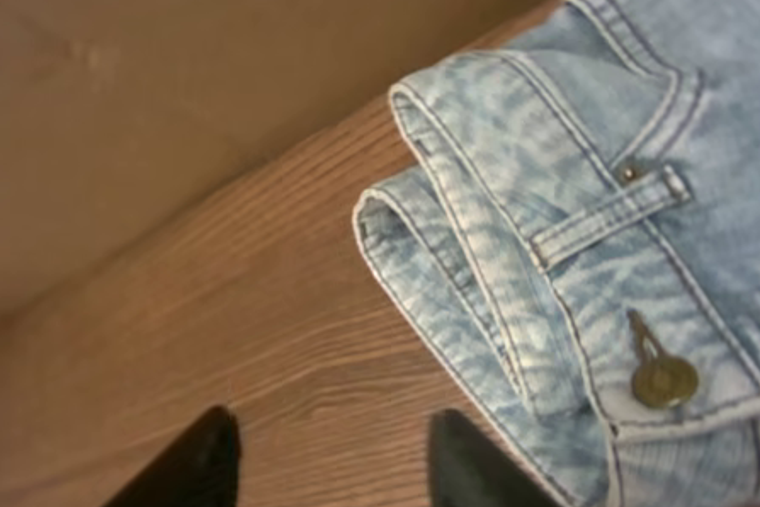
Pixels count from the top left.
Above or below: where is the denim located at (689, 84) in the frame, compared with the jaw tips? above
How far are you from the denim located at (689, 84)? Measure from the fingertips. approx. 6.6 in
